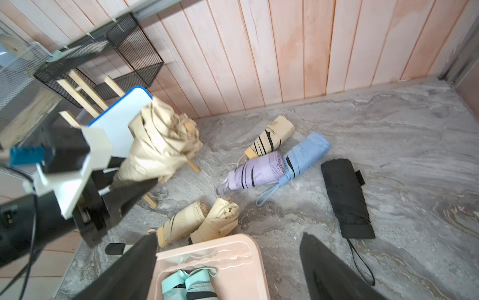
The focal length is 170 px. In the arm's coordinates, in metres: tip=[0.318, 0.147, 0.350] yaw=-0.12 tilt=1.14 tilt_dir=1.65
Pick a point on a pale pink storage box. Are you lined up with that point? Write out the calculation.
Pale pink storage box: pixel (218, 256)
Where the gripper would land if lowered straight down: (292, 271)
Error right in the image ≈ -0.139 m
Error up in the image ≈ 0.022 m
Image right, in the arm's axes = (cos(yaw), sin(yaw)) = (cos(-0.12), sin(-0.12)) = (0.993, -0.120)
Image up, in the arm's axes = (-sin(yaw), cos(yaw)) = (0.120, 0.993)
Move = error right × image right + error up × image up = -0.139 × (0.993, -0.120) + 0.022 × (0.120, 0.993) = (-0.135, 0.039) m
Goal = tip + move = (0.318, 0.147) + (-0.135, 0.039) = (0.183, 0.186) m
Length of the move = √((-0.135)² + 0.039²) = 0.141 m
Lined up (within 0.02 m)? 0.141 ≥ 0.02, so no
